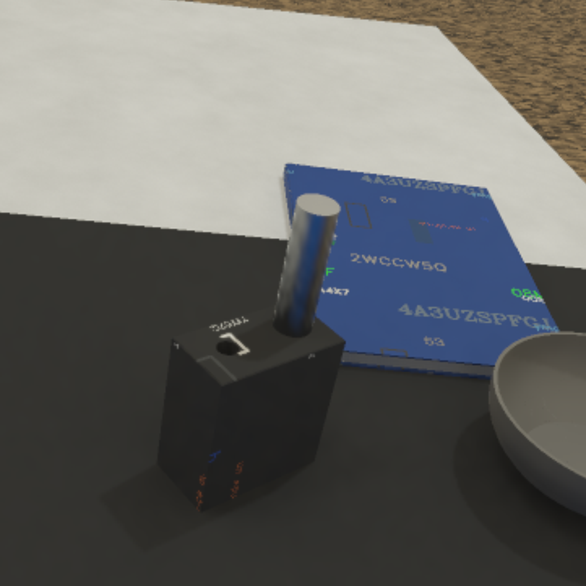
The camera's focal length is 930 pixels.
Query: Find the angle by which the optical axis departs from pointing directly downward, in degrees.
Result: 58 degrees
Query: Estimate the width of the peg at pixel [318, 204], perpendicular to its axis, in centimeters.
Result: 1.6 cm
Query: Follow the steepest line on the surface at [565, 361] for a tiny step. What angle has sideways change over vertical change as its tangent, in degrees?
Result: 23 degrees
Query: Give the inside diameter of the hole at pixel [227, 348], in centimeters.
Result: 0.9 cm
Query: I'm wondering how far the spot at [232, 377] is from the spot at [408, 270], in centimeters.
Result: 22.1 cm
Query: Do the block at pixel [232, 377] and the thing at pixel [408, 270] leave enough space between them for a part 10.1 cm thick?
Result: Nope
